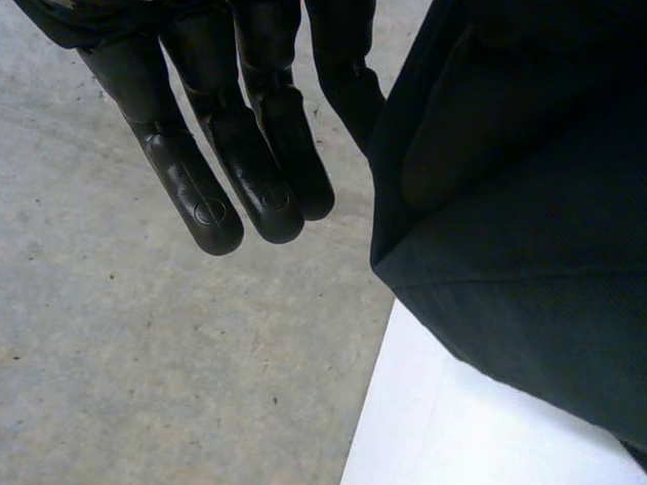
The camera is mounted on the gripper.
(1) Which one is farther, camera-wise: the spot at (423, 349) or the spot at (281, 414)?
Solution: The spot at (281, 414) is further.
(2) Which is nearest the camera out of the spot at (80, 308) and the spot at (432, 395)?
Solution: That would be the spot at (432, 395).
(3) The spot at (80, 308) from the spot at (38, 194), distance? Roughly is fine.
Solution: It comes to 0.14 meters.
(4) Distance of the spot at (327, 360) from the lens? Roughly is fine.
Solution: It's about 0.47 meters away.
